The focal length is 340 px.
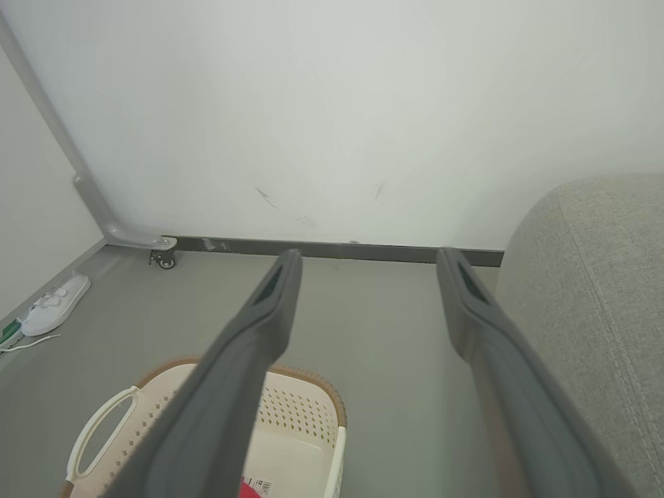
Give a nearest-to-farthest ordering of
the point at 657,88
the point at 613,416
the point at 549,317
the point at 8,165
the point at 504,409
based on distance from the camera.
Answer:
the point at 504,409
the point at 613,416
the point at 549,317
the point at 657,88
the point at 8,165

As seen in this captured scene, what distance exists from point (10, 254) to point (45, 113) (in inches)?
12.22

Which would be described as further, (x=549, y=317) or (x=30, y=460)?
(x=30, y=460)

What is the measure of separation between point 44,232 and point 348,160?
691 mm

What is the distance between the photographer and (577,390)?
0.234 metres

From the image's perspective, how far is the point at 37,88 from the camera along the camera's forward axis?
0.733 meters

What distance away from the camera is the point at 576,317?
0.858 ft

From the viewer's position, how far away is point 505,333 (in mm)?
74

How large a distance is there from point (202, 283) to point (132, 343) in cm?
19.1

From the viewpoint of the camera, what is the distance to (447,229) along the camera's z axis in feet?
2.350

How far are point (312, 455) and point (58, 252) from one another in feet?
2.424

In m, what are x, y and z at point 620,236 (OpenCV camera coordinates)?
(0.246, -0.011, 0.276)

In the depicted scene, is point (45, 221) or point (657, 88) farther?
point (45, 221)

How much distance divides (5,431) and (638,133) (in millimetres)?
1176

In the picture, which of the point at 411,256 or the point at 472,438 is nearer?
the point at 472,438

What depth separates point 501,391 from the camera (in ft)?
0.212

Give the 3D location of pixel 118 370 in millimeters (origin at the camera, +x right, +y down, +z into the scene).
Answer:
(-411, 235, 681)

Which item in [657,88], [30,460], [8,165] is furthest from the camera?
[8,165]

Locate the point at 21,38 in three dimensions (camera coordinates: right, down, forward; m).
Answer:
(-0.619, -0.419, 0.678)

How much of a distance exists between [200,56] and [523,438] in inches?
28.33

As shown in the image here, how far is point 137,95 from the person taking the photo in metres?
0.698

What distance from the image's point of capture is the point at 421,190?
0.670m

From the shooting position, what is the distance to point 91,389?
2.160ft
